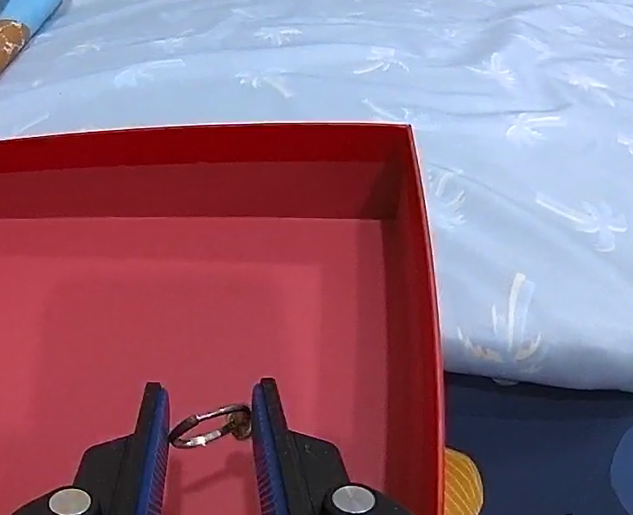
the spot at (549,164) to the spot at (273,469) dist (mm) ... 244
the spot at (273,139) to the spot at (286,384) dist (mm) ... 87
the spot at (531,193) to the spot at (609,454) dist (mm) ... 128
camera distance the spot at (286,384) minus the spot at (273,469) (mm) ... 88
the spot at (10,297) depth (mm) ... 199
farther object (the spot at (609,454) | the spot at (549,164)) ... spot at (549,164)
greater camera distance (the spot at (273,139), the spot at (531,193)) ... spot at (531,193)
